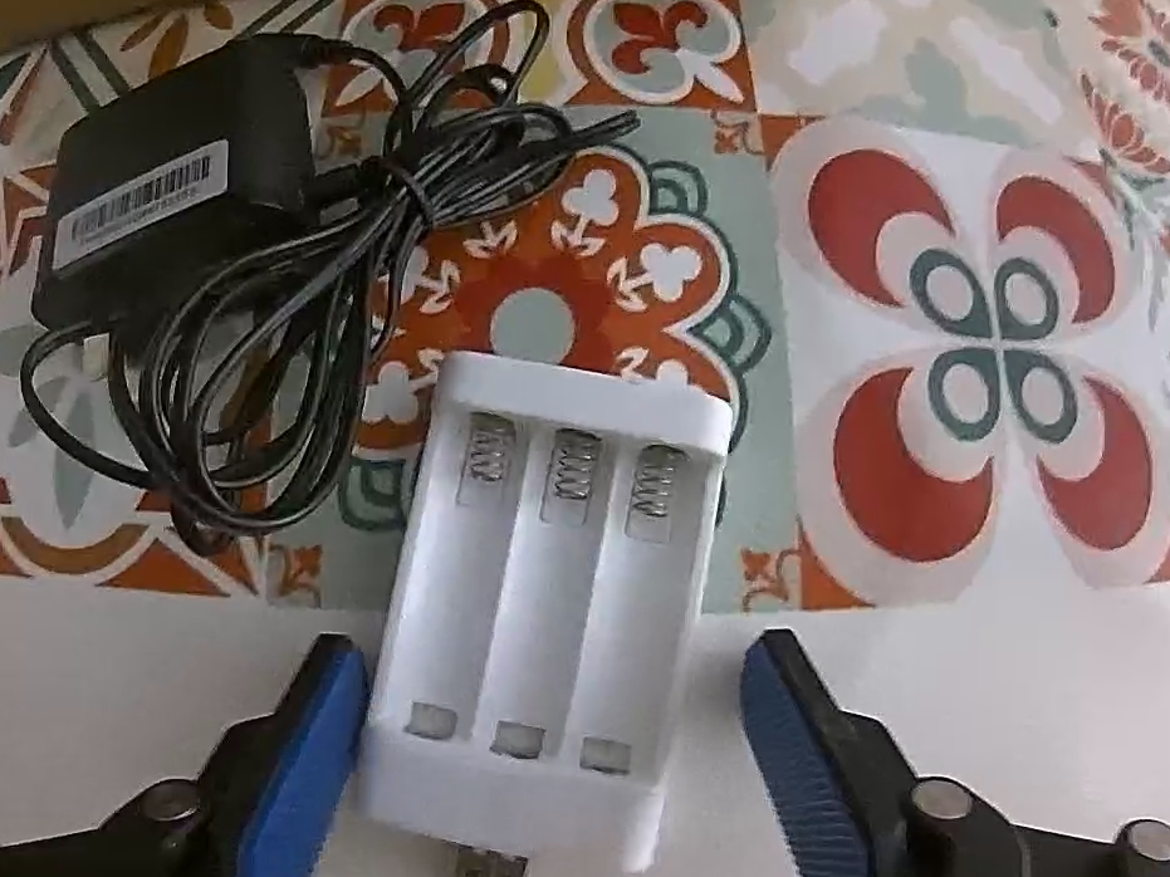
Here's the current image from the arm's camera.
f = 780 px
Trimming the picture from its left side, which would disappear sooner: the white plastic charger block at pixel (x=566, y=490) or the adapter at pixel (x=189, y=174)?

the adapter

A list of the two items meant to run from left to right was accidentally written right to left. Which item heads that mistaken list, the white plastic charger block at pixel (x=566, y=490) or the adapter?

the white plastic charger block

